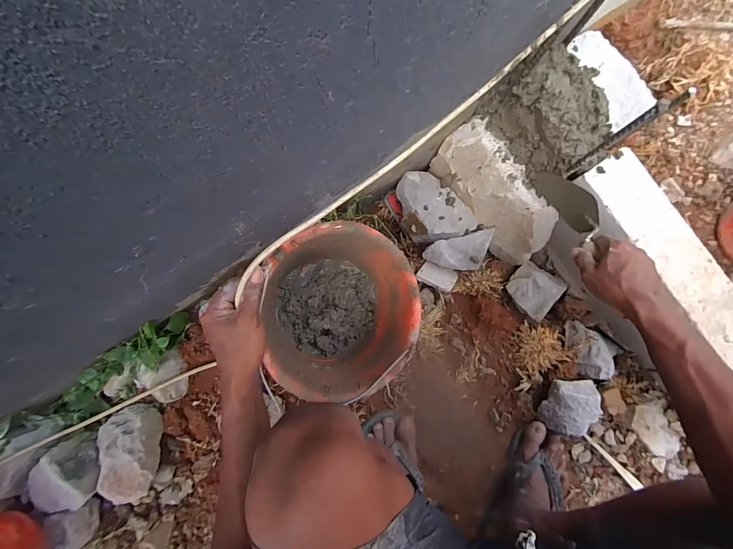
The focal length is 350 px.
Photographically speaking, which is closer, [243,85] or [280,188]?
[243,85]

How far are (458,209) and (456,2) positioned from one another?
0.438 m

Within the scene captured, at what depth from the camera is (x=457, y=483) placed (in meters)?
0.666

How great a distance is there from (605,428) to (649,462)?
3.71 inches

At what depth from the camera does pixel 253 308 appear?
415 millimetres

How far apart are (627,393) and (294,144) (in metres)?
0.803

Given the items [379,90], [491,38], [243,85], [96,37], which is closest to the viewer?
[96,37]

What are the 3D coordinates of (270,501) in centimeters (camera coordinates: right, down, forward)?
(-7.3, 17.3, 26.3)

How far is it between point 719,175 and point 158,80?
0.958 metres

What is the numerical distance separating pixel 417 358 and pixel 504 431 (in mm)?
234

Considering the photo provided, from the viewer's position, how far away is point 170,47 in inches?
7.58

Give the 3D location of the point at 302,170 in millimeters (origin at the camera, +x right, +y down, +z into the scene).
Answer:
(-80, -131, 432)

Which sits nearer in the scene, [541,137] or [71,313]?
[71,313]

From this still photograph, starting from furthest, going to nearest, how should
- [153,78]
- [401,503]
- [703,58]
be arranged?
[703,58] > [401,503] > [153,78]

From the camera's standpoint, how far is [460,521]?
65.2cm

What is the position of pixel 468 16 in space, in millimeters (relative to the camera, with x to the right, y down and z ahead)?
(104, -264, 354)

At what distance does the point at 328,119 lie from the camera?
0.361m

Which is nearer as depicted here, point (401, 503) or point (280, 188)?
point (401, 503)

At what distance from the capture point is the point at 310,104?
319mm

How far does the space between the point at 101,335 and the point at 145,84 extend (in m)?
0.490

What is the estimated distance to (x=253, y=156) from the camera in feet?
1.100

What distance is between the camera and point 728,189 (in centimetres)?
68.8

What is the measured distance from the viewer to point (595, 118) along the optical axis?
563 mm
